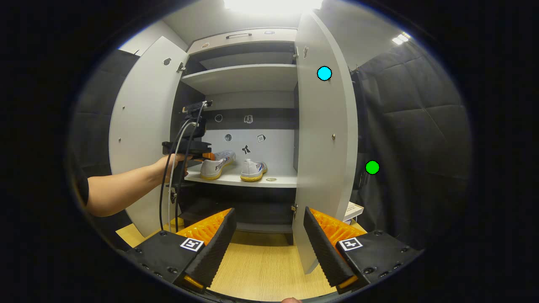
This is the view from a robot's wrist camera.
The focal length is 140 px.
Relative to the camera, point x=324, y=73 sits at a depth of 6.5 inches.
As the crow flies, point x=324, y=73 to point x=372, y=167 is 39.6 inches.
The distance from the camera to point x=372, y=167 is 32.3 inches.
